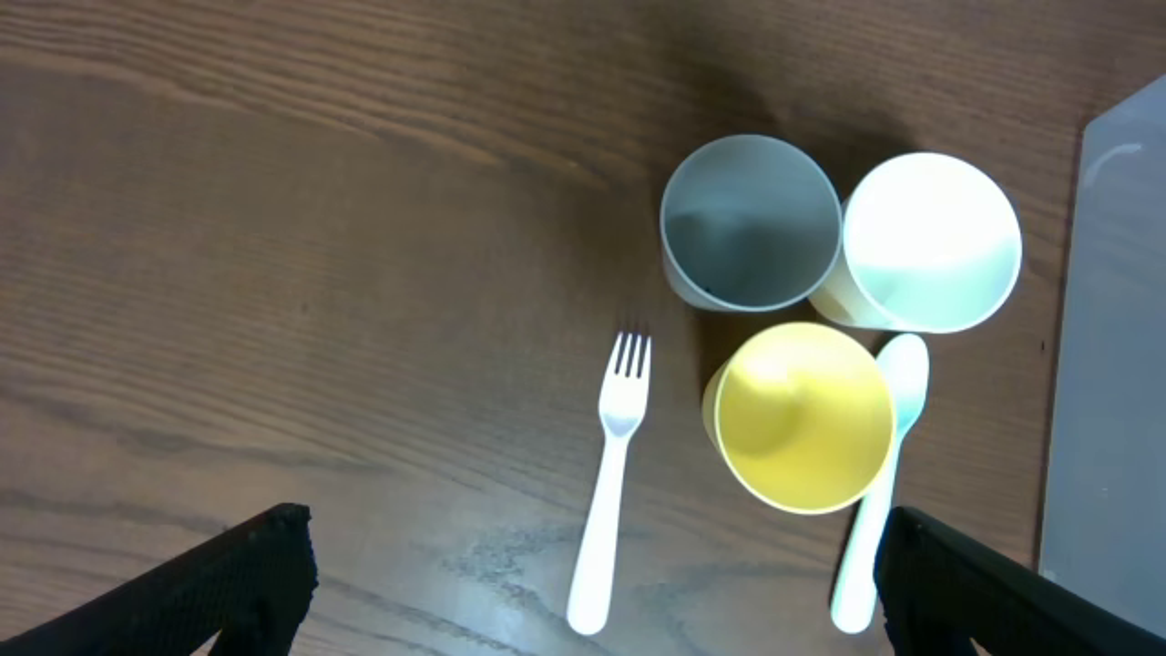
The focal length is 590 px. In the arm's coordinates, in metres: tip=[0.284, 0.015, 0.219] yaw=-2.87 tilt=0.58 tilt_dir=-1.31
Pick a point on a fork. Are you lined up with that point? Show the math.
Fork: at (629, 367)
Where the gripper would land: (583, 440)
Error right in the picture ≈ 0.025 m
Error up in the picture ≈ 0.040 m
Picture right, in the arm's axes = (cos(yaw), sin(yaw)) = (cos(-2.87), sin(-2.87)) = (-0.963, -0.268)
Picture up, in the arm's axes = (-sin(yaw), cos(yaw)) = (0.268, -0.963)
Move = error right × picture right + error up × picture up = 0.025 × (-0.963, -0.268) + 0.040 × (0.268, -0.963) = (-0.013, -0.045) m
Goal = tip + move = (0.284, 0.015) + (-0.013, -0.045) = (0.271, -0.030) m
Distance to move = √((-0.013)² + (-0.045)²) = 0.047 m
Lined up (within 0.02 m)? 0.047 ≥ 0.02, so no
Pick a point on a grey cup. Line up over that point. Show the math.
Grey cup: at (751, 212)
Where the gripper would land: (583, 440)
Error right in the picture ≈ 0.088 m
Error up in the picture ≈ 0.121 m
Picture right, in the arm's axes = (cos(yaw), sin(yaw)) = (cos(-2.87), sin(-2.87)) = (-0.963, -0.268)
Picture up, in the arm's axes = (-sin(yaw), cos(yaw)) = (0.268, -0.963)
Move = error right × picture right + error up × picture up = 0.088 × (-0.963, -0.268) + 0.121 × (0.268, -0.963) = (-0.052, -0.140) m
Goal = tip + move = (0.284, 0.015) + (-0.052, -0.140) = (0.232, -0.125) m
Distance to move = √((-0.052)² + (-0.140)²) = 0.149 m
Lined up before the move (within 0.02 m)? 0.149 ≥ 0.02, so no
